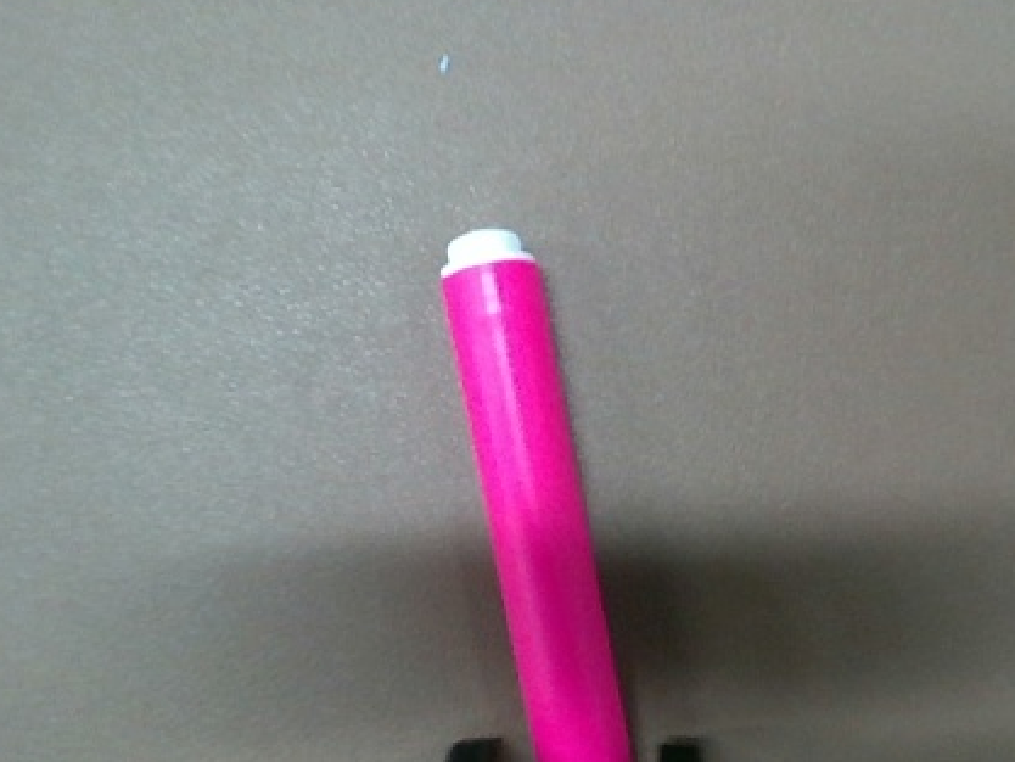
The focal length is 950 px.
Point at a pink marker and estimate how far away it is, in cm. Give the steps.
Location: (495, 295)
Edges: (508, 633), (602, 616)
Apparent span = sqrt((602 - 508)**2 + (633 - 616)**2) = 96 px
Real span ~ 1.4 cm
Depth = focal length * real span / apparent span = 950 * 1.4 / 96 = 13.9 cm
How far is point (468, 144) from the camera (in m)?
0.146
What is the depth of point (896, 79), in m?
0.155
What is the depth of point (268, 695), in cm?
14.6
